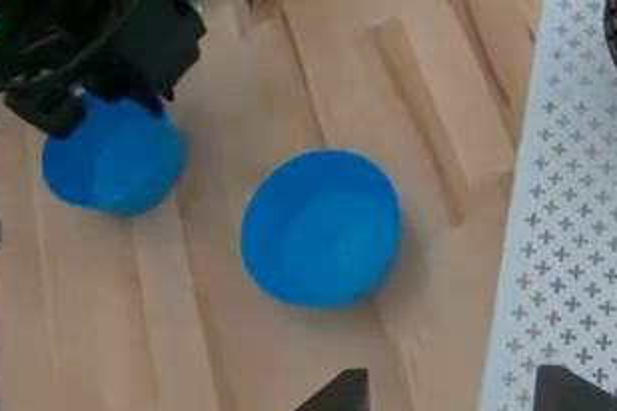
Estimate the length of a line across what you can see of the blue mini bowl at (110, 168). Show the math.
Physical size ≈ 12.3 cm
Opposite edges: (47, 142), (182, 169)
Size in the image = sqrt((182 - 47)^2 + (169 - 142)^2) = 138 px
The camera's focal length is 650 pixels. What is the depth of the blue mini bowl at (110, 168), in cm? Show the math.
Distance = focal length * physical size / size in the image = 650 * 12.3 / 138 = 57.9 cm
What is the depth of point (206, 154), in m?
0.558
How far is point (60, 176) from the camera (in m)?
0.550
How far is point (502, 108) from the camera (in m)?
0.499
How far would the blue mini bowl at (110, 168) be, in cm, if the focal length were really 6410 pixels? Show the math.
Distance = focal length * physical size / size in the image = 6410 * 12.3 / 138 = 571.3 cm
